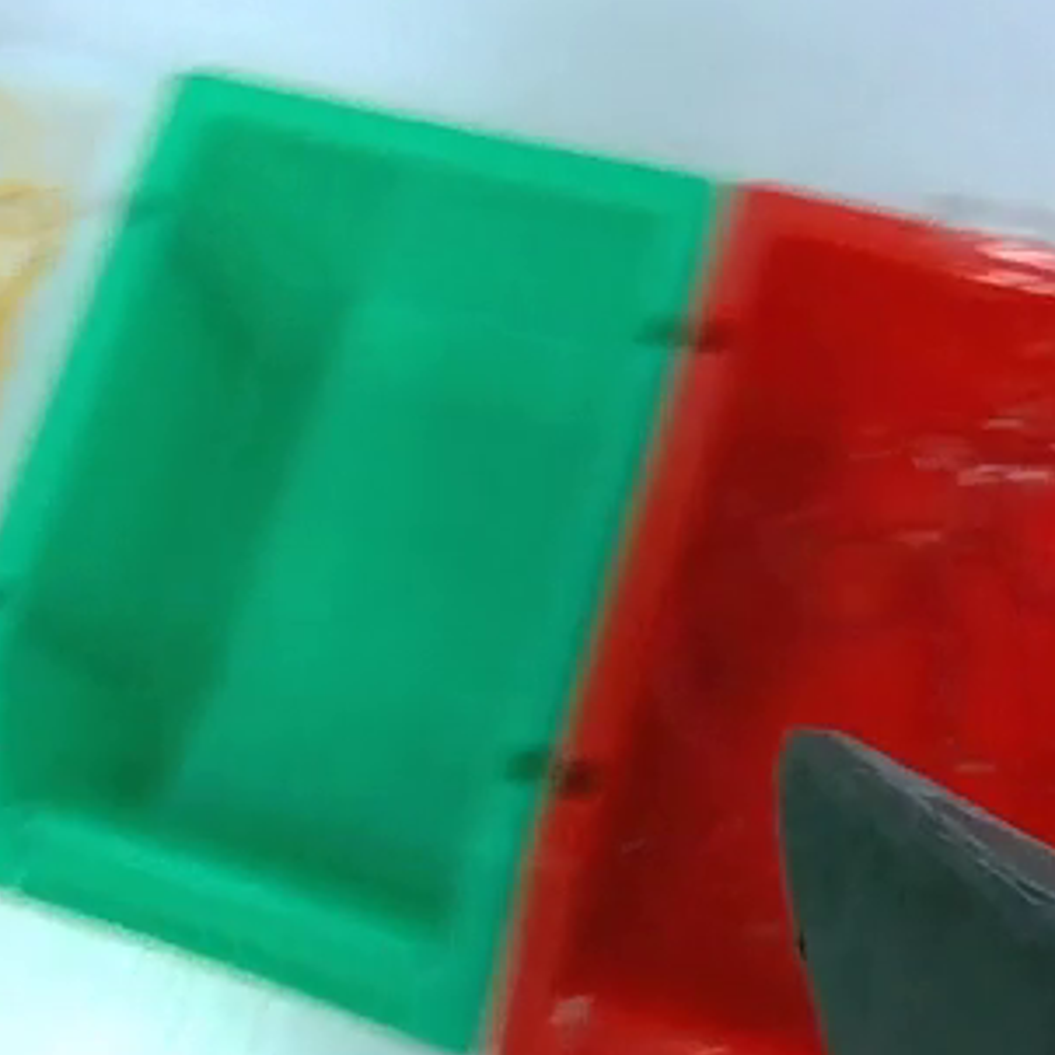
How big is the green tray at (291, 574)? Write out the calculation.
Real span: about 18.0 cm
Edges: (183, 946), (428, 122)
Span in pixels = sqrt((428 - 183)^2 + (946 - 122)^2) = 860 px
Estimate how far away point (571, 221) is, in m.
0.314
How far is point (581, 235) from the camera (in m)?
0.316
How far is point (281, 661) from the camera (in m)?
0.368
